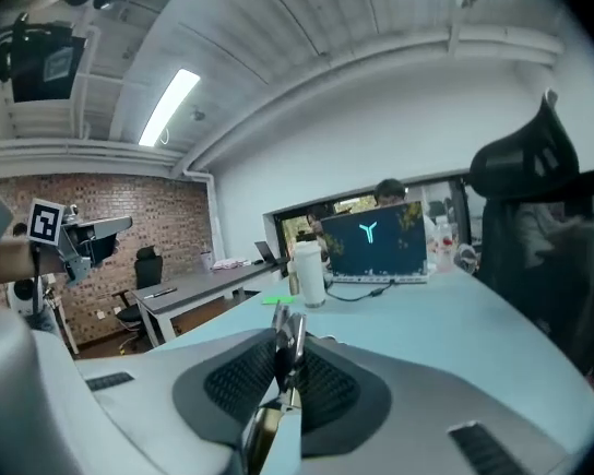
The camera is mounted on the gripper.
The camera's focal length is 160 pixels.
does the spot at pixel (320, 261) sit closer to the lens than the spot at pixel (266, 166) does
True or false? True
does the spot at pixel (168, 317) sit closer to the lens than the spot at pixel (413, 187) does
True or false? True
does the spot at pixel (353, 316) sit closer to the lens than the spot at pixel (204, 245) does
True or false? True
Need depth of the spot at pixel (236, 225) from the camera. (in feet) 8.5ft
